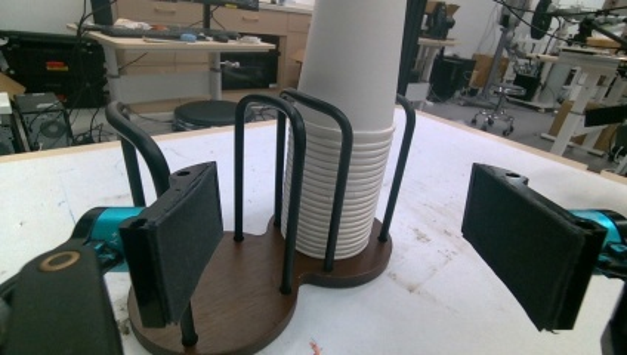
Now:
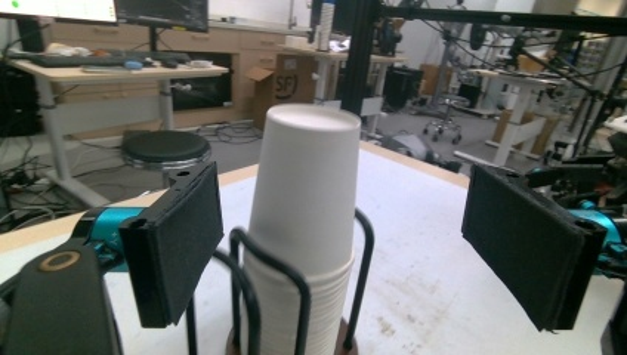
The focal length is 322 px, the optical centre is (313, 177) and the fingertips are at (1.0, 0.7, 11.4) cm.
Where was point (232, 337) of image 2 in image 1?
[273, 221]
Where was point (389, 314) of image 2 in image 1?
[425, 227]
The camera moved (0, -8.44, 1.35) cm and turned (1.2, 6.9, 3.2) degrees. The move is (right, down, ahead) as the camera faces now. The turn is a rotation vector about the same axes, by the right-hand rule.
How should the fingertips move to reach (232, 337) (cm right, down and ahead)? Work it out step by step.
In image 1: (273, 221)
Lens distortion: small
With the camera's turn undone = (273, 221) rotated by (-1.2, -6.9, -3.2) degrees = (235, 232)
Shift in y = 232 - 337 = -105 px
Pixels from centre = 232 - 177 = 55 px
Depth = (focal length · move down - pixels from centre · move ahead) / shift = (322 · (-8.44) - 55 · 1.35) / (-105) = (-2717.68 - 74.25) / (-105) = -2791.93 / (-105) = 26.6 cm
Right of the camera ≈ -6.7 cm
Down from the camera ≈ 13.4 cm
From the fingertips = (right, down, depth) - fingertips = (-6.7, 13.4, 26.6) - (1.0, 0.7, 11.4) = (-7.7, 12.7, 15.2) cm
If I closed now, would that point be between the fingertips? no
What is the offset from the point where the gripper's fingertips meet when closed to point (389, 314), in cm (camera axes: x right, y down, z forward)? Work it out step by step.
In image 1: (425, 227)
Lens distortion: small
With the camera's turn undone = (425, 227) rotated by (-1.2, -6.9, -3.2) degrees = (386, 227)
Shift in y = 227 - 314 = -87 px
Pixels from centre = 227 - 177 = 50 px
Depth = (focal length · move down - pixels from centre · move ahead) / shift = (322 · (-8.44) - 50 · 1.35) / (-87) = (-2717.68 - 67.5) / (-87) = -2785.18 / (-87) = 32.0 cm
Right of the camera = (x - centre x) · depth / focal length = (389 - 313) · 32.0 / 322 = 7.6 cm
Down from the camera = (y - centre y) · depth / focal length = (314 - 177) · 32.0 / 322 = 13.6 cm
From the fingertips = (right, down, depth) - fingertips = (7.6, 13.6, 32.0) - (1.0, 0.7, 11.4) = (6.6, 12.9, 20.6) cm
If I closed now, would that point be between the fingertips? no
